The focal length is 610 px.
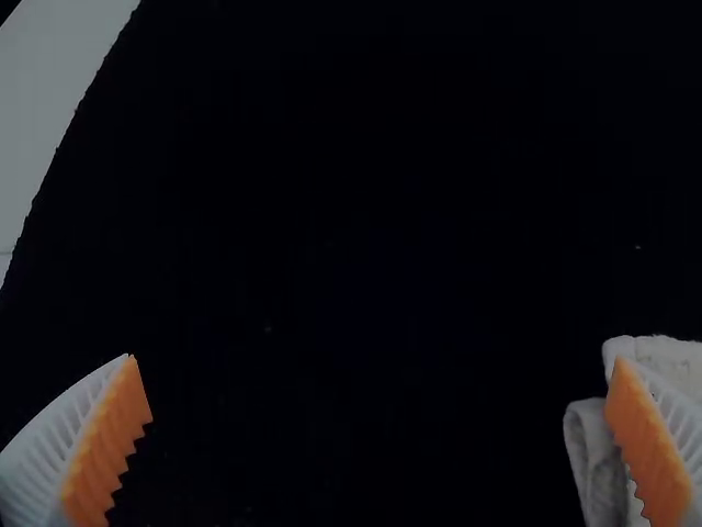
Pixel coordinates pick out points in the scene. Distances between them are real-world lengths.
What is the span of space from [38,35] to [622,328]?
0.513 meters

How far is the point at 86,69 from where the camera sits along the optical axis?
0.368 metres

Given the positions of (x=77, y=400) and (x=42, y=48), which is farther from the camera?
(x=42, y=48)

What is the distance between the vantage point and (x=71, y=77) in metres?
0.365

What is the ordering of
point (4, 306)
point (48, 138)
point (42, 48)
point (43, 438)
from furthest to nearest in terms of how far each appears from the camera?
point (42, 48) > point (48, 138) > point (4, 306) > point (43, 438)

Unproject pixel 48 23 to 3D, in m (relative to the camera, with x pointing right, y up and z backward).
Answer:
(-0.313, 0.234, -0.431)

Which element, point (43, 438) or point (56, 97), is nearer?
point (43, 438)

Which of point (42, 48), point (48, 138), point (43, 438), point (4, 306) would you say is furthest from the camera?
point (42, 48)

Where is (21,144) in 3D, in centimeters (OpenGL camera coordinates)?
(-24.1, 8.7, -32.4)

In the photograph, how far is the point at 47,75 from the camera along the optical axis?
37.3cm

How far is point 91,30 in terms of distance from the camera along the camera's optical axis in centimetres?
40.7

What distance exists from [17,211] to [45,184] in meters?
0.024

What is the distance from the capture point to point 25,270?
266mm

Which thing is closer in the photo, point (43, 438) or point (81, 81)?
point (43, 438)

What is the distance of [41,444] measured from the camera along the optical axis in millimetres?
89

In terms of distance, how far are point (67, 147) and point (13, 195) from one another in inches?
1.84

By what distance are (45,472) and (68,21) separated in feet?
1.594

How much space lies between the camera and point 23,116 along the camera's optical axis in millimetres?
343

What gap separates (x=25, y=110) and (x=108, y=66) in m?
0.072

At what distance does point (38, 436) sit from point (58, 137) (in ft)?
0.974

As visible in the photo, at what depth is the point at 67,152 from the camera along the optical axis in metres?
0.314

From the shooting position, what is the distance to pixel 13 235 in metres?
0.280

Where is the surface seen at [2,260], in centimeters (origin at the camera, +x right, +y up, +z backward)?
(-21.0, 0.8, -27.0)
